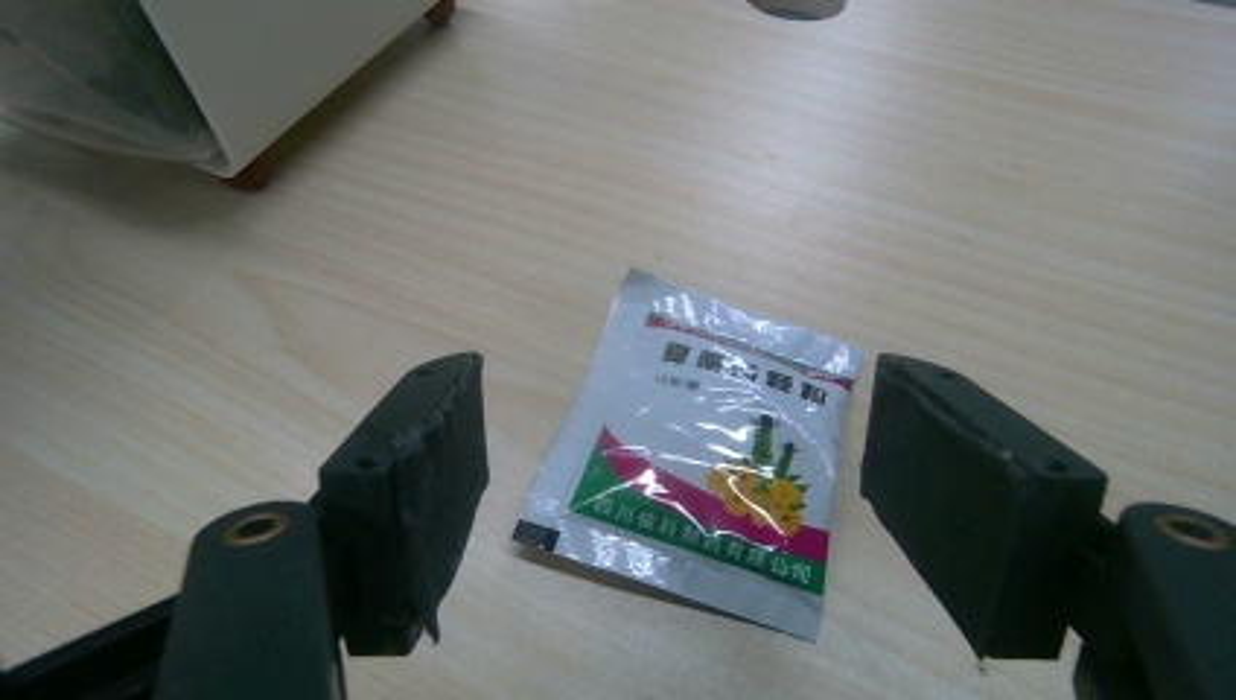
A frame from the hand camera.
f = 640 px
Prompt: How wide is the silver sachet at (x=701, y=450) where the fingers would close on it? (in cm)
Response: 6.7 cm

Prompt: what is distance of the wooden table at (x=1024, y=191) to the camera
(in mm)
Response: 223 mm

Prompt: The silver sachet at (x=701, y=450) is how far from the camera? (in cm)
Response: 15.1 cm

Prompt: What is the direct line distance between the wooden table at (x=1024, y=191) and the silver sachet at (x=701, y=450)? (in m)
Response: 0.165 m

